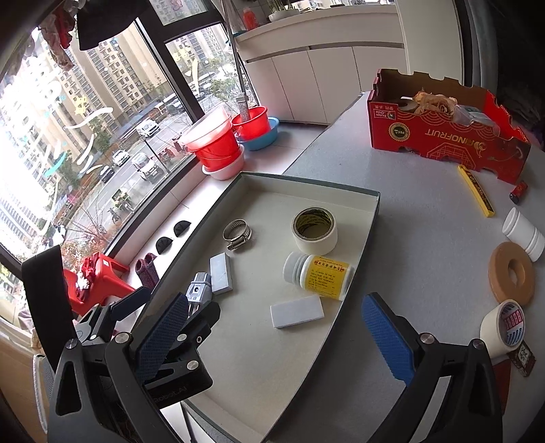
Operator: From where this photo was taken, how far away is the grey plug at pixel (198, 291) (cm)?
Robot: 22.4 cm
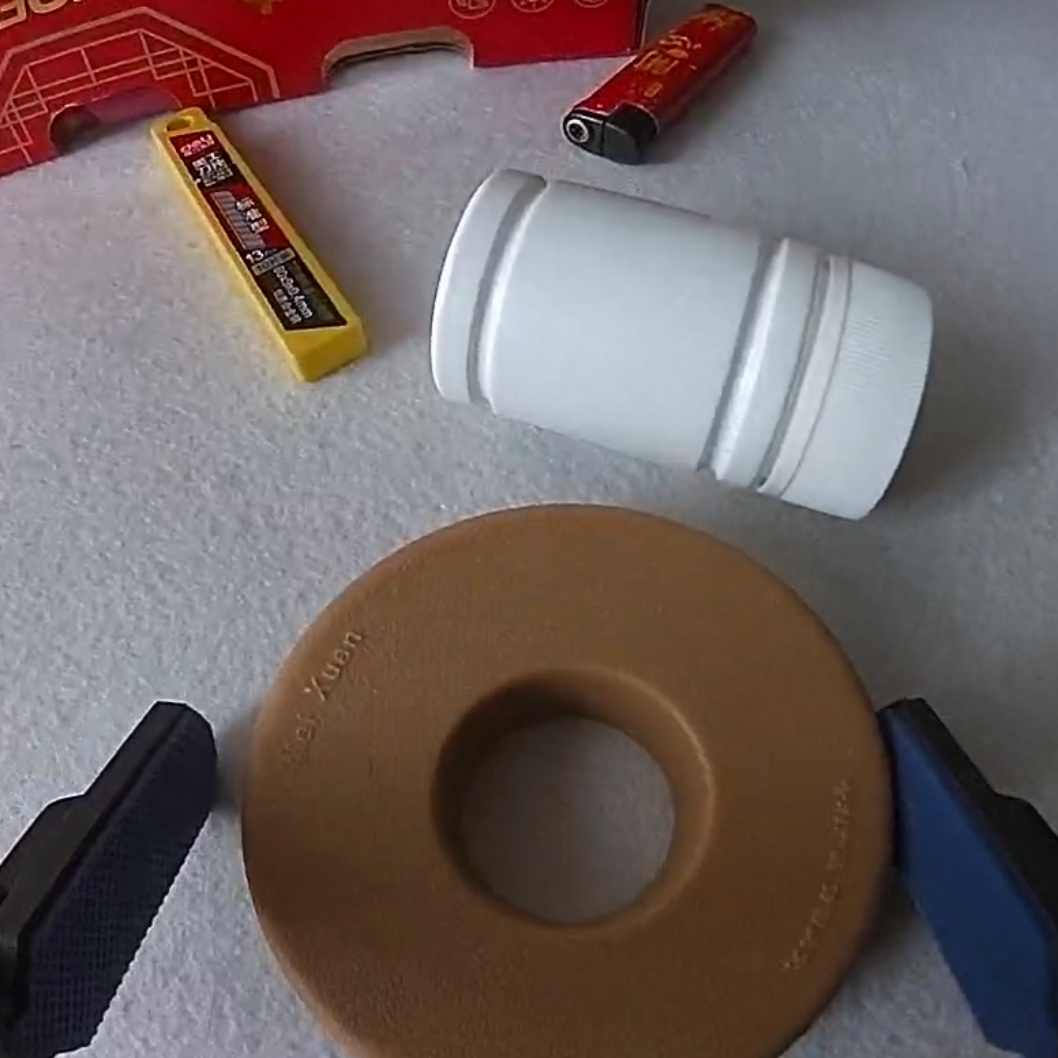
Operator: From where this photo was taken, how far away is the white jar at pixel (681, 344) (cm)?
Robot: 10.4 cm
